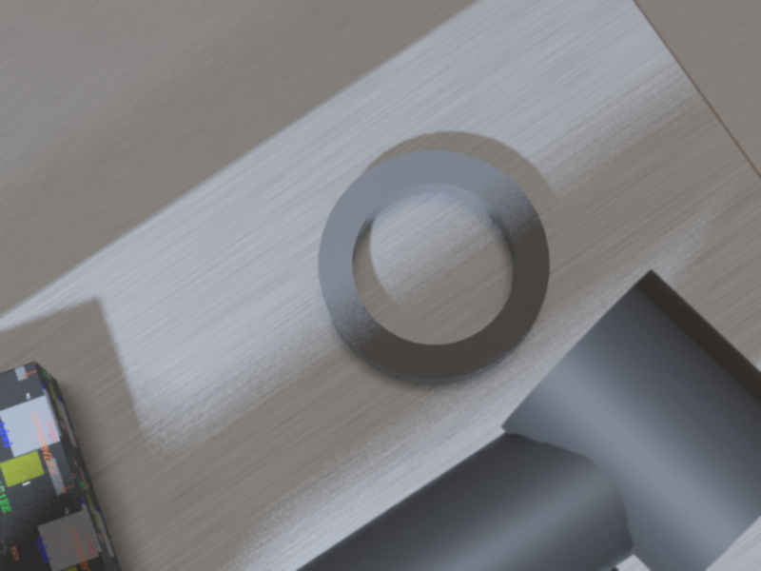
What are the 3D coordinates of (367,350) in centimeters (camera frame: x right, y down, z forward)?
(-0.6, 3.0, 112.6)

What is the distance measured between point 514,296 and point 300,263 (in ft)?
0.343

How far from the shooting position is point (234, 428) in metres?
1.144

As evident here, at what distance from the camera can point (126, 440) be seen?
1144 millimetres

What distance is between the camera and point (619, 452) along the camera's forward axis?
661 mm

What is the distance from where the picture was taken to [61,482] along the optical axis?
3.494 feet

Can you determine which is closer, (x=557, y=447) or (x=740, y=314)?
(x=557, y=447)

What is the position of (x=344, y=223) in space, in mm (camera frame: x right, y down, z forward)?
(-17, -29, 1135)

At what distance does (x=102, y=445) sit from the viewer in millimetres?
1143

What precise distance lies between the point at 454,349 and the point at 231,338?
0.107 metres

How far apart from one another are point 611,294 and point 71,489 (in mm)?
273

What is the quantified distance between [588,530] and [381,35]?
1.325 meters

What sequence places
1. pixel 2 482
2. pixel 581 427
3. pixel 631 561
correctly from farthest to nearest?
pixel 631 561 > pixel 2 482 > pixel 581 427

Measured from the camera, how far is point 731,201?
1161 mm

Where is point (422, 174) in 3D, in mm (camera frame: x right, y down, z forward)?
(20, -52, 1139)

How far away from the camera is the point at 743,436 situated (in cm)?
65.8

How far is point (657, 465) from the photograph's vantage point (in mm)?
658

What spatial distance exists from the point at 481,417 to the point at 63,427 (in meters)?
0.197

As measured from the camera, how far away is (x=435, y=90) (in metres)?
1.169

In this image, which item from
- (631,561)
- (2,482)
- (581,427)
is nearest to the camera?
(581,427)

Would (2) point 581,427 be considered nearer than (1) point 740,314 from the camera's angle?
Yes

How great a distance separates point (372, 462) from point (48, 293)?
173mm
